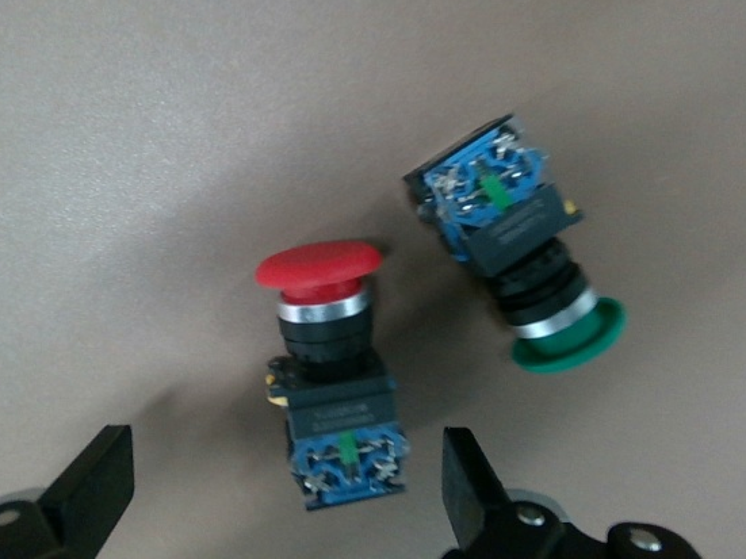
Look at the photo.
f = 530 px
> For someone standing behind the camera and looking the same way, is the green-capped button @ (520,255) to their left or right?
right
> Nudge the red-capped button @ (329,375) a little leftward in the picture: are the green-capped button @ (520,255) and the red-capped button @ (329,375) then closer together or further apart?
further apart
